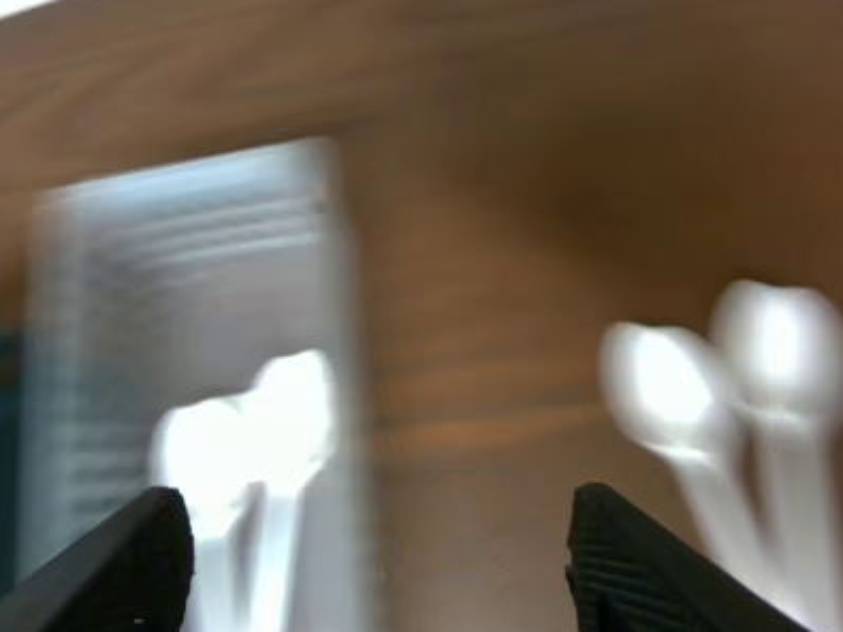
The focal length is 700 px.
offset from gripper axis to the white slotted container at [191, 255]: 102 mm to the left; 76 mm down
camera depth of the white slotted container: 394 mm
